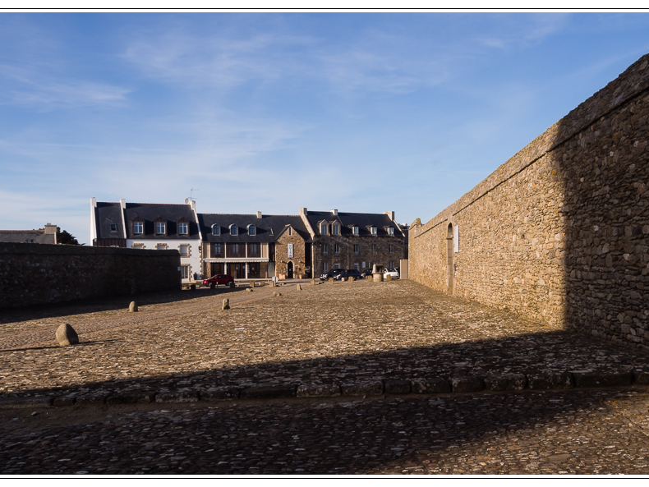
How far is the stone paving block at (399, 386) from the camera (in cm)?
487.5
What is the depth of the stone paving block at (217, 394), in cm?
476.2
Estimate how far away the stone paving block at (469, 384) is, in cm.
493.0
